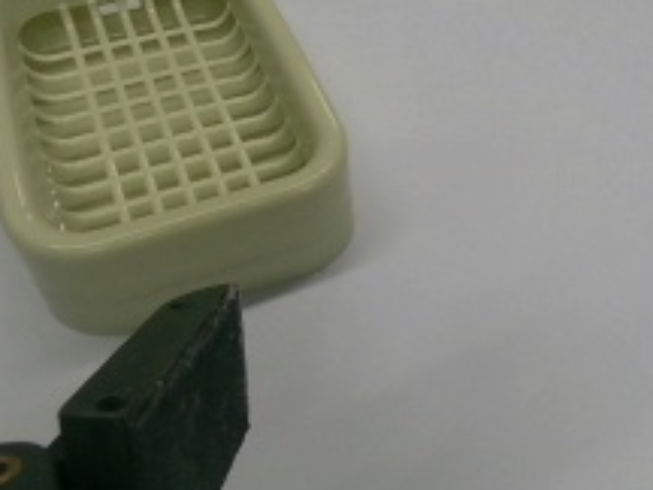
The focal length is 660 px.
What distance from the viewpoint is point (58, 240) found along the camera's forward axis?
15.3 cm

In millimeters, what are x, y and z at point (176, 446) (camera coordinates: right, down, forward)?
(-17, 23, 76)

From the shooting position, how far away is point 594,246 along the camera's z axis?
18.8 cm

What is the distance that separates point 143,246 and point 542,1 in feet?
0.636

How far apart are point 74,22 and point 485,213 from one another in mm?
146

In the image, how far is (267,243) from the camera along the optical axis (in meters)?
0.169

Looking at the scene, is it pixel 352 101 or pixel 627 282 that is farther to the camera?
pixel 352 101

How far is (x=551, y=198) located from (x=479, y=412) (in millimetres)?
77

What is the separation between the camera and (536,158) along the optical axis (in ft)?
0.688

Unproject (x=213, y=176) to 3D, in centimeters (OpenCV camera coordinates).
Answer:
(-3.0, -1.8, 18.5)

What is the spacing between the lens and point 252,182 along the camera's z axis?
18.4cm

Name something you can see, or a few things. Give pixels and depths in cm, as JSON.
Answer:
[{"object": "soap dish", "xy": [155, 113], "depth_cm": 20.1}]

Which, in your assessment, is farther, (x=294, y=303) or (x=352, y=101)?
(x=352, y=101)

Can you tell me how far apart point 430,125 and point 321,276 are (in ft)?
0.231

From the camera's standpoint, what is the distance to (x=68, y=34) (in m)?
0.224

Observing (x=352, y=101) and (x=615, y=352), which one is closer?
(x=615, y=352)

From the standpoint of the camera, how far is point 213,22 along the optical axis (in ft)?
0.741

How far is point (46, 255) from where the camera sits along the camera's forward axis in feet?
0.502
